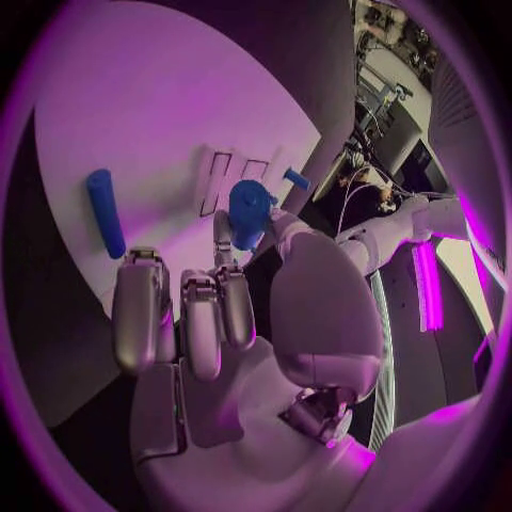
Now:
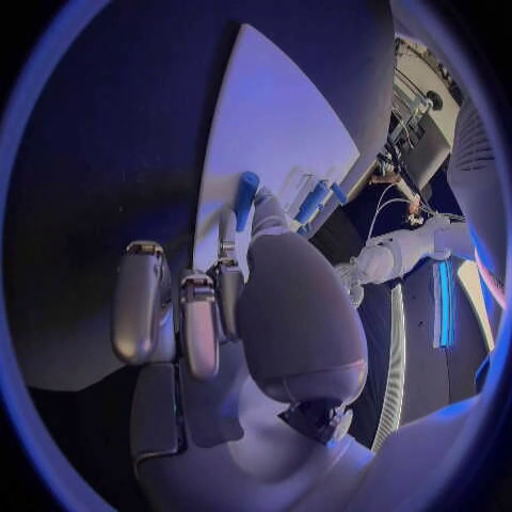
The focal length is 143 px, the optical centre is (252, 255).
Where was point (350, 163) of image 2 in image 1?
[311, 147]
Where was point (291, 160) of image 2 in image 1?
[189, 137]
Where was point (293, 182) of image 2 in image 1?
[204, 170]
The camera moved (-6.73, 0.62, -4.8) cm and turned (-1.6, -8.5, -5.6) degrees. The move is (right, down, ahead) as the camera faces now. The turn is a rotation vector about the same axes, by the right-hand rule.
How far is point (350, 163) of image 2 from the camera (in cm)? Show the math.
In image 1: (311, 147)
Lens distortion: too large to triangulate
Depth by eye ~ 26.8 cm
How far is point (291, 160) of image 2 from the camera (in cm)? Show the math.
In image 1: (189, 137)
Lens distortion: too large to triangulate
Depth by eye ~ 13.5 cm
